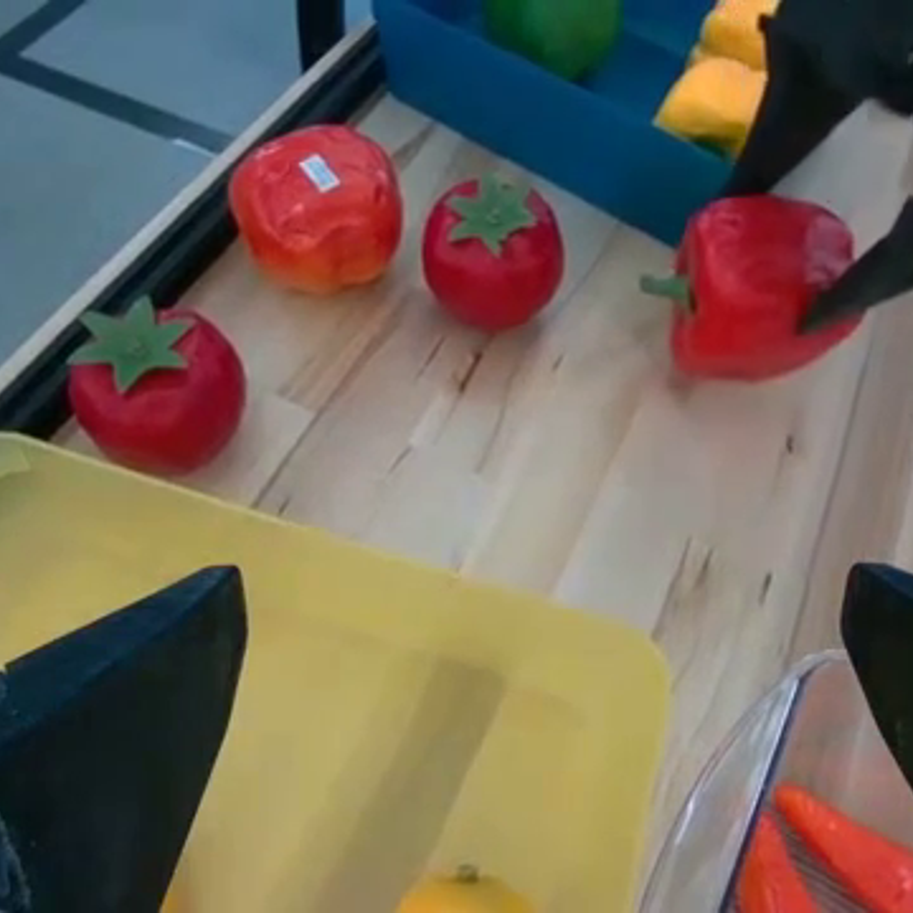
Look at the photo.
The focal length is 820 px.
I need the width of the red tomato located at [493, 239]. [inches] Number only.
2.5

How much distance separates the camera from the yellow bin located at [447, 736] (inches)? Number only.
12.2

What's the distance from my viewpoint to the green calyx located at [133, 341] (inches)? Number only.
12.3

